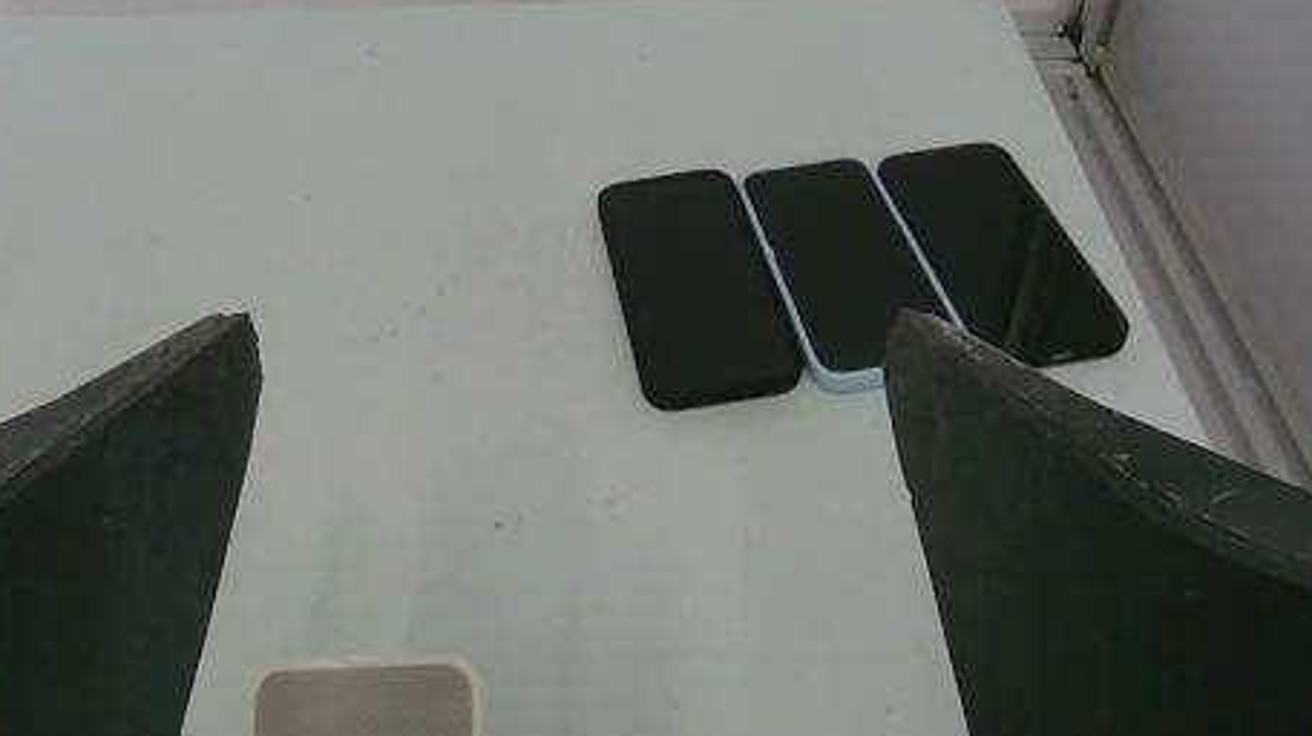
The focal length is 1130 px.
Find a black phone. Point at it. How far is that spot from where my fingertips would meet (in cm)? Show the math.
Where the fingertips would meet: at (567, 339), depth ≈ 14.9 cm
Black phone: at (700, 303), depth ≈ 54.5 cm
Forward = object depth − fingertip depth = 54.5 − 14.9 = 39.6 cm
Right of the fingertips ≈ 6.1 cm
Down from the fingertips ≈ 2.7 cm
Distance = √(forward² + right² + down²) = √(39.6² + 6.1² + 2.7²) = 40.2 cm
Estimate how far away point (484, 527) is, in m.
0.468
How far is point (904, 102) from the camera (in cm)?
66.9
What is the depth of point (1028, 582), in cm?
10.4
